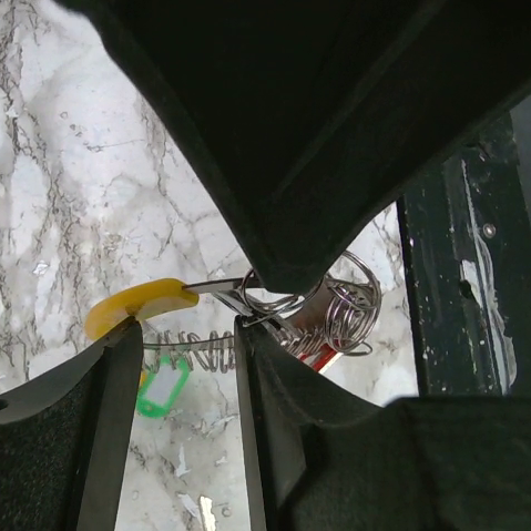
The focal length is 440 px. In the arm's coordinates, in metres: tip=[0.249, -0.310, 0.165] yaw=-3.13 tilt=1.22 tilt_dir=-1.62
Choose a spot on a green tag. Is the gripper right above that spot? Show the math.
Green tag: at (159, 392)
Spot straight below the gripper: (188, 325)
Error right in the image ≈ 0.001 m
Error up in the image ≈ -0.012 m
Image right, in the arm's axes = (cos(yaw), sin(yaw)) = (cos(-3.13), sin(-3.13)) = (-1.000, -0.012)
Image up, in the arm's axes = (-sin(yaw), cos(yaw)) = (0.012, -1.000)
Move = error right × image right + error up × image up = 0.001 × (-1.000, -0.012) + (-0.012) × (0.012, -1.000) = (-0.001, 0.012) m
New position = tip + move = (0.249, -0.310) + (-0.001, 0.012) = (0.248, -0.298) m
Length of the move = √((-0.001)² + 0.012²) = 0.012 m
Lined up (within 0.02 m)? 0.012 < 0.02, so yes
